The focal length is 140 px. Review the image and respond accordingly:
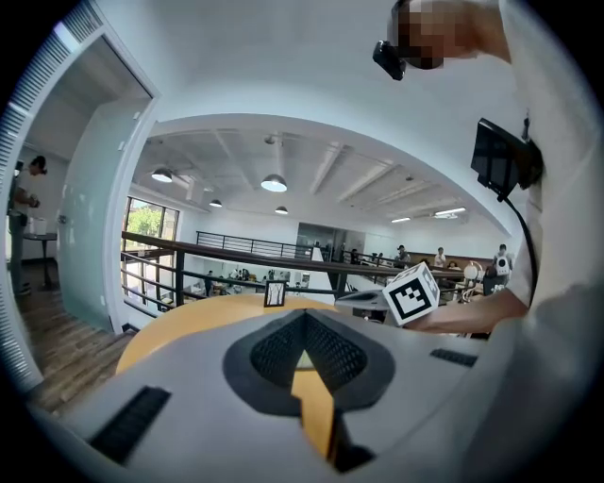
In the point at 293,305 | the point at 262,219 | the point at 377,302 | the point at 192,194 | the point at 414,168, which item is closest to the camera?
the point at 377,302

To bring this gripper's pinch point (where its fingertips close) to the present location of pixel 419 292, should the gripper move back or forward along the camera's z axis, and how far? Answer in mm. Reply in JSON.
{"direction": "forward", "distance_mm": 56}

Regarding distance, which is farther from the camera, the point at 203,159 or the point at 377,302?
the point at 203,159

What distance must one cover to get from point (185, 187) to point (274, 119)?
3.724 meters

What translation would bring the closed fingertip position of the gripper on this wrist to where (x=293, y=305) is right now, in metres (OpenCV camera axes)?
(-0.053, 0.308, 0.645)

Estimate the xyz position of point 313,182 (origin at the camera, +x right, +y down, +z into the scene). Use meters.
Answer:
(0.404, -2.000, 4.675)

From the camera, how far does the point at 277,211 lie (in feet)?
15.631

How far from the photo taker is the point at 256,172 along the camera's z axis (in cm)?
405.2

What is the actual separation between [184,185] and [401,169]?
5.475 metres

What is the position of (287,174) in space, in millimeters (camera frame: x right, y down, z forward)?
(-465, -2124, 4274)

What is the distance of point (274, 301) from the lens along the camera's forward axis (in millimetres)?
692

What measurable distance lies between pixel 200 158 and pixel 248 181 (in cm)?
164.9

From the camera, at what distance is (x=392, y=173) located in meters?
3.052

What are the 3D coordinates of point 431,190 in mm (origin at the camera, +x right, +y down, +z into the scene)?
(3665, -1433, 3080)

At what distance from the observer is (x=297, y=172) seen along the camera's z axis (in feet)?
13.498

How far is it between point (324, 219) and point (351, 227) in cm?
113.9

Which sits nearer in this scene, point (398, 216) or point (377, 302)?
point (377, 302)

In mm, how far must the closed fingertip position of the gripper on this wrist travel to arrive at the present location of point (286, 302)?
732

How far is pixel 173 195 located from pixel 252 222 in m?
2.680

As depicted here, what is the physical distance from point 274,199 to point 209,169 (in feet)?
7.833

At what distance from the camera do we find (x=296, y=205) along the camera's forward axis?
516.2 centimetres

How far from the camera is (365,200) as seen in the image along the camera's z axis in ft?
16.310

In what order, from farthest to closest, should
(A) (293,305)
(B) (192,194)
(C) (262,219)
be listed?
(C) (262,219)
(B) (192,194)
(A) (293,305)

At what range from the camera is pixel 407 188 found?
11.424 feet

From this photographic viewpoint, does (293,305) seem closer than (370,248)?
Yes

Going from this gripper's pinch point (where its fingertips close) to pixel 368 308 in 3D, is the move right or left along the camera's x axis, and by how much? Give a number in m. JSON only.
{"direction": "right", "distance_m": 0.107}

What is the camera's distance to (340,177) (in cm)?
410.7
